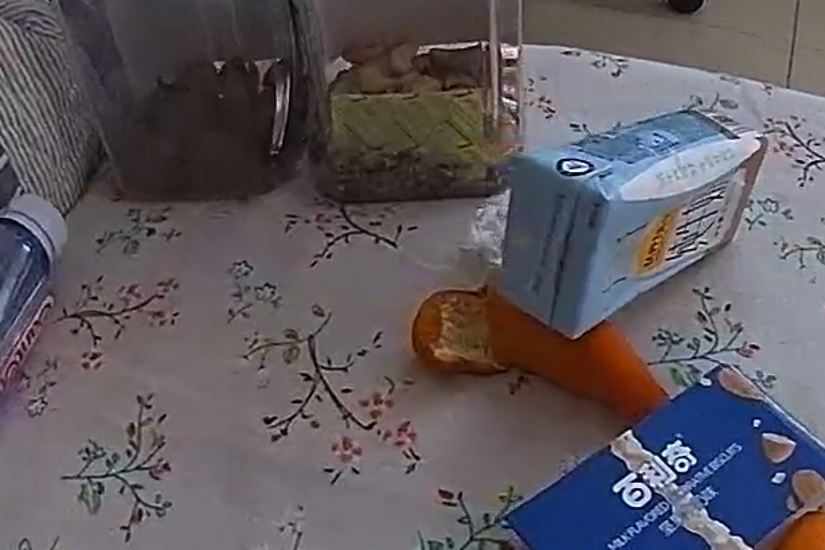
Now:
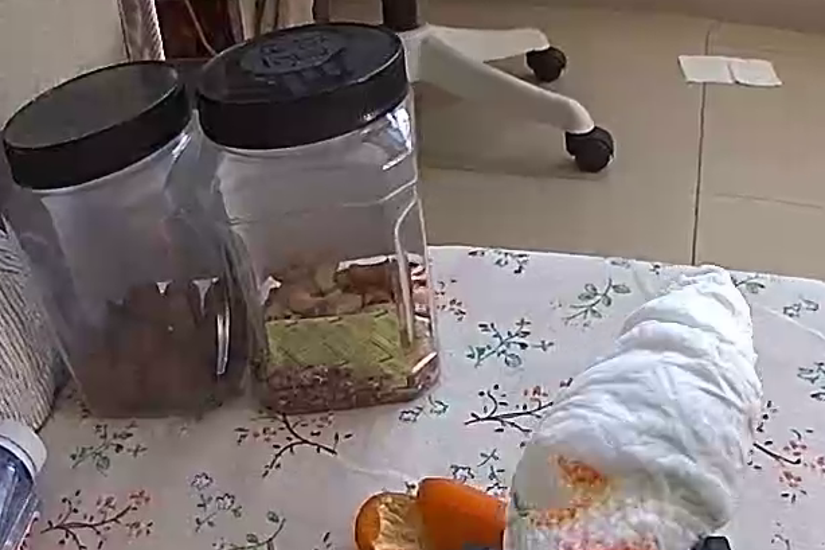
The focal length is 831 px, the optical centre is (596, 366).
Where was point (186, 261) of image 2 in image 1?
[247, 26]
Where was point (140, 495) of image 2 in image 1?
[169, 282]
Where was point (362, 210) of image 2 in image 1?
out of view
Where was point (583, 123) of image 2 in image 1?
out of view
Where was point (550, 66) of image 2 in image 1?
out of view
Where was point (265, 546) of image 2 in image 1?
[305, 343]
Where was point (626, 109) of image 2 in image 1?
out of view
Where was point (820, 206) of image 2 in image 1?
out of view
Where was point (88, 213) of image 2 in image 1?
out of view
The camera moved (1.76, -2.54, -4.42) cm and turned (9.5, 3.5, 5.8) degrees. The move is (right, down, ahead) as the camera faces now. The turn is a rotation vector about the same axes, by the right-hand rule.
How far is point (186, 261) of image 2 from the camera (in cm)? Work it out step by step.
In image 1: (247, 26)
Lens distortion: too large to triangulate
Depth: about 34.8 cm
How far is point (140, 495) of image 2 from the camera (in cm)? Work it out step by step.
In image 1: (169, 282)
Lens distortion: too large to triangulate
Depth: about 34.2 cm
